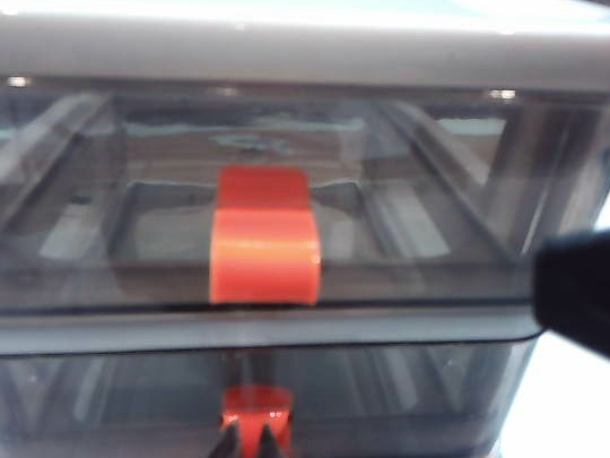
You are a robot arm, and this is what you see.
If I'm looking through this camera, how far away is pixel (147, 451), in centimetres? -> 11.0 centimetres
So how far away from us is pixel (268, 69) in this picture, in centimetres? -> 8.3 centimetres
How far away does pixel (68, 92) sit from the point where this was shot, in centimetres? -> 8.7 centimetres
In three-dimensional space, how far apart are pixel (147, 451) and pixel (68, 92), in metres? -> 0.075 metres
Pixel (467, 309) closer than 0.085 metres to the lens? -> no
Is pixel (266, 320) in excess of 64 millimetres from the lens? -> yes
